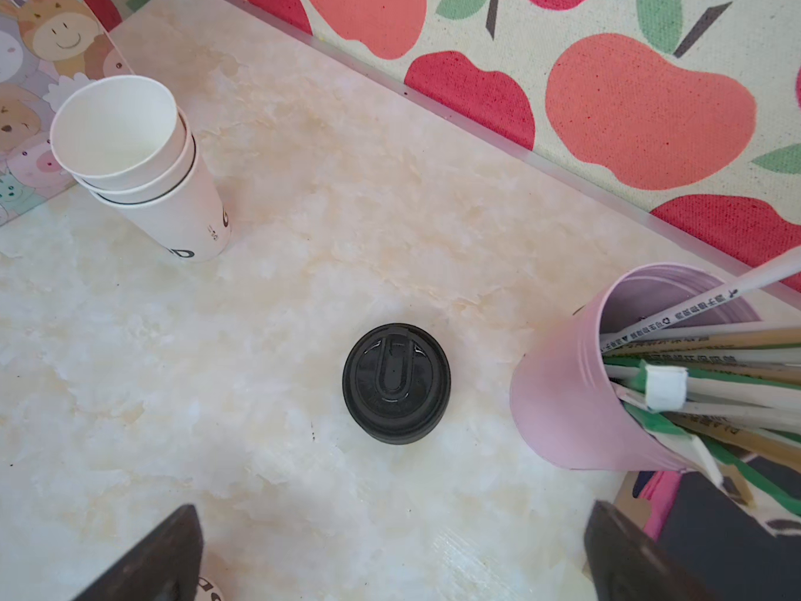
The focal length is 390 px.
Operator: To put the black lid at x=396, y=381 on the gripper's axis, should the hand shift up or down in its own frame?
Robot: down
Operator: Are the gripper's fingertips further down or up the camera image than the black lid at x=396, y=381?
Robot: down
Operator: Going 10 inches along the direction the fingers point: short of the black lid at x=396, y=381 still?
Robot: no
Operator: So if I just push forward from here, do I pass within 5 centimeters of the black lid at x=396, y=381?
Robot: no
